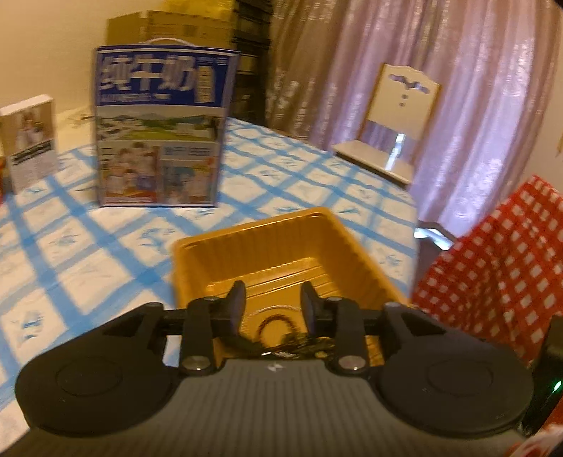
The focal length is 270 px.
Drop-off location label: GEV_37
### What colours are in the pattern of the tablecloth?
The tablecloth is blue and white.

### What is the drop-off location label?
The drop-off location label is GEV_37.

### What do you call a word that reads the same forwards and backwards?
It is called a palindrome.

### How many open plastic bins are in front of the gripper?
There is one open plastic bin in front of the gripper.

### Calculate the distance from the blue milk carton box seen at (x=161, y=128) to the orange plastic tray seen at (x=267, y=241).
around 0.243 metres

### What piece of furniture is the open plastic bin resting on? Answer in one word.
Table

